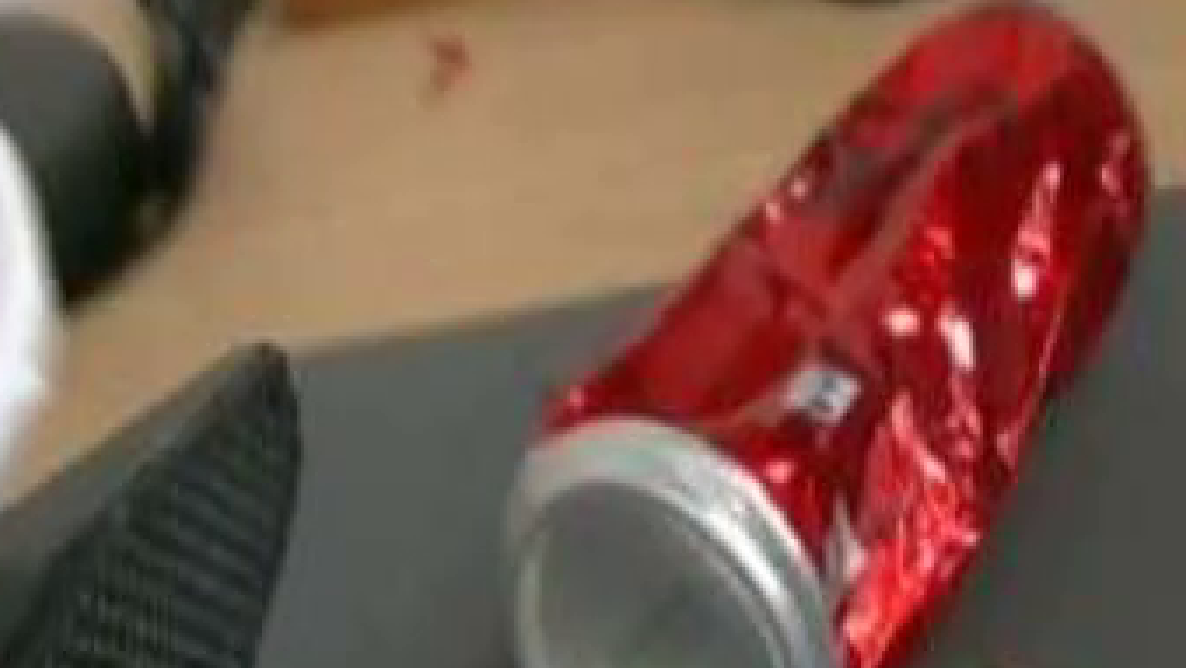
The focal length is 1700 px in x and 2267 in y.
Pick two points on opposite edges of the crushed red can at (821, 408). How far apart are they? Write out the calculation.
Physical span ≈ 6.0 cm
Edges: (657, 311), (995, 510)
Span in the image = √((995 - 657)² + (510 - 311)²) = 392 px
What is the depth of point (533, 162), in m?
0.446
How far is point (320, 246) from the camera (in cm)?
42.1
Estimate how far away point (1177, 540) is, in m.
0.300
